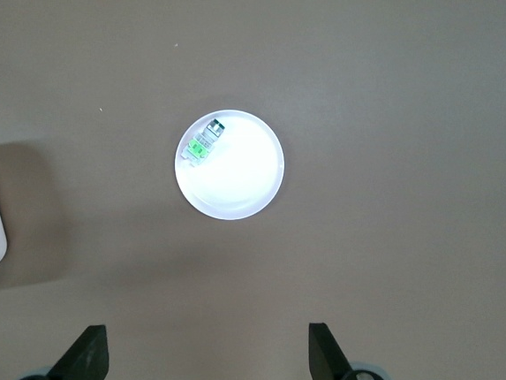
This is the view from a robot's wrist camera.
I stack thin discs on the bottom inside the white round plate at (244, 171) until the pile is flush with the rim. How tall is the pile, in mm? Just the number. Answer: 13
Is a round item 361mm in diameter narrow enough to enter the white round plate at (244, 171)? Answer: no
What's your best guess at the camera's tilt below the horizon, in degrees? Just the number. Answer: 83
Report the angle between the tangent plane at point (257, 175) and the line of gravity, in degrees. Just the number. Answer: 86
